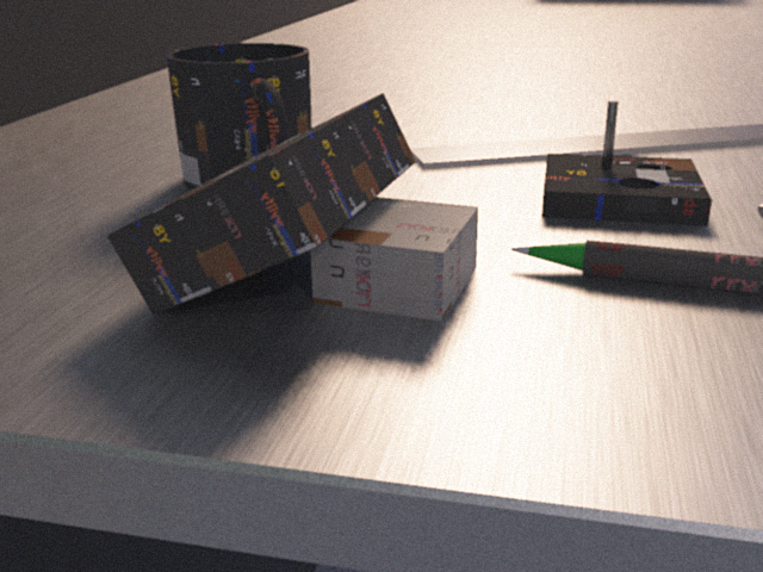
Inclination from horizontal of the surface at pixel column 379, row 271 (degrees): 90
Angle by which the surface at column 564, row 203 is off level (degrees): 90
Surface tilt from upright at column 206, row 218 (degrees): 0
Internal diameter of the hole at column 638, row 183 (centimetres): 1.9
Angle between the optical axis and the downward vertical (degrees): 66
